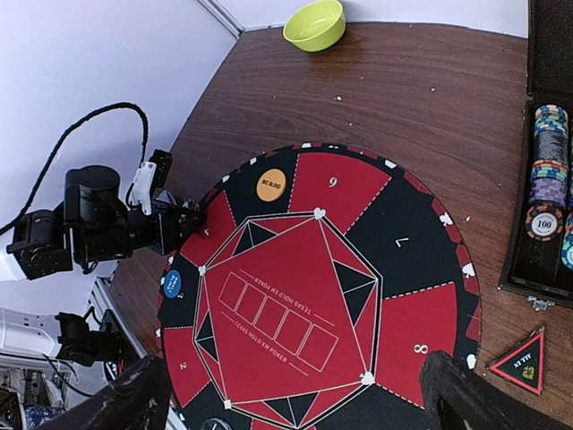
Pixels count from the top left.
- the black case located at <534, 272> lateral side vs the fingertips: right
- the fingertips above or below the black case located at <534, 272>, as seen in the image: below
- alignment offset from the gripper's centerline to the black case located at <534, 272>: right by 231mm, down by 54mm
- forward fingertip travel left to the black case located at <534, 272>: 118mm
